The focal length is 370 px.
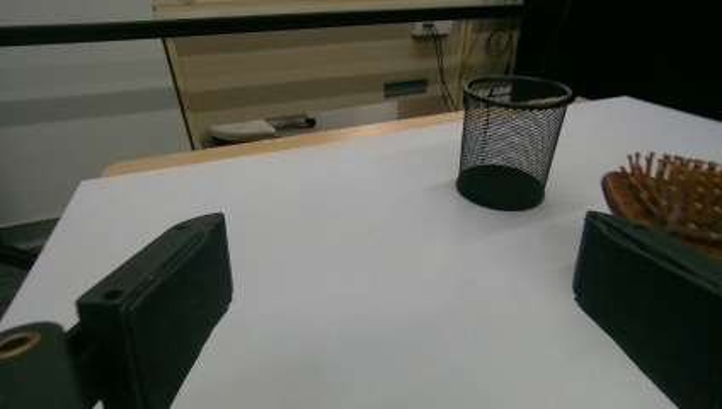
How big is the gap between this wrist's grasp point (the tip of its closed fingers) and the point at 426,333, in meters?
0.130

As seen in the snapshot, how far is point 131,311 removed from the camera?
57 millimetres

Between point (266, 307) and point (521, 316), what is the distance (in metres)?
0.162

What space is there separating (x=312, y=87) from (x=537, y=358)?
56.47 inches

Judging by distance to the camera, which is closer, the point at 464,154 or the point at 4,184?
the point at 464,154

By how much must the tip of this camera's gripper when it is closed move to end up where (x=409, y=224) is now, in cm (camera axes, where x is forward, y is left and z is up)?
(20.3, -3.1, -0.9)

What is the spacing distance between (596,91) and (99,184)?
1700 mm

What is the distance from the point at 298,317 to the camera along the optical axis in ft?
0.759

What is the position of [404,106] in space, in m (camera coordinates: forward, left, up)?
(1.701, -0.194, 0.451)

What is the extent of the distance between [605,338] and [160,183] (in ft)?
1.336

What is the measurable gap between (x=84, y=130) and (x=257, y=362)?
140.2 cm

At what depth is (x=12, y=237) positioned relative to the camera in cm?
131.5

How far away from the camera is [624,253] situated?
3.05 inches

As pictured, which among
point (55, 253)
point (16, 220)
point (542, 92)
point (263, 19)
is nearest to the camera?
point (55, 253)

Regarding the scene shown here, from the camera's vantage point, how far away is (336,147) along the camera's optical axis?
463 mm

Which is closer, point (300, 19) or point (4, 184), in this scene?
point (300, 19)

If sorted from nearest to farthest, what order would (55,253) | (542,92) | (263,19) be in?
(55,253), (542,92), (263,19)

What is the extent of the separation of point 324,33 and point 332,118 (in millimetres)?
869

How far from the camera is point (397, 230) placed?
30.9 centimetres

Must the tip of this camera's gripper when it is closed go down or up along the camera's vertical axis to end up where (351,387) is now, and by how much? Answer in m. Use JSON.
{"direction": "down", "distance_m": 0.088}

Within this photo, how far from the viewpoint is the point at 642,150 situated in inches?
17.29

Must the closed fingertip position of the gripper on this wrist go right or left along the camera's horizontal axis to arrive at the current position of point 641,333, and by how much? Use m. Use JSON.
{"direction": "right", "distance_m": 0.047}

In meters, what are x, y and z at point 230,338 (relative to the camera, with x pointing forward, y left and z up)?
(0.218, 0.078, -0.079)

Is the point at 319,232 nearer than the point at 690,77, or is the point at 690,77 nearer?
the point at 319,232

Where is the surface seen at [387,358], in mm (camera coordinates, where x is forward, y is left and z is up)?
(205, -14, -86)

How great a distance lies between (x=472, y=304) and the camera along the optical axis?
0.783ft

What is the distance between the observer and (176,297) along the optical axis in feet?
0.227
